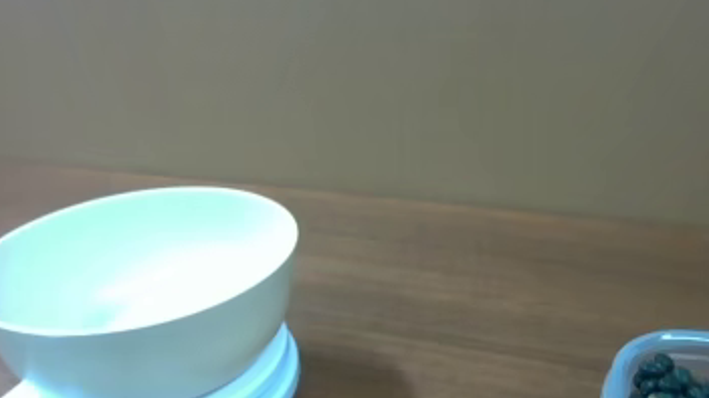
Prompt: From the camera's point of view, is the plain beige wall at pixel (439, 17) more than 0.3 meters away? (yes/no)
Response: Yes.

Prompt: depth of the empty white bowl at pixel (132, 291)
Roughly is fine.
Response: 0.42 meters.

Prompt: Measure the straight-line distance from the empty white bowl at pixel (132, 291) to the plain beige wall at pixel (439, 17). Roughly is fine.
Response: 0.35 meters.

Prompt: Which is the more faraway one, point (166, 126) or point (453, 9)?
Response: Point (166, 126).

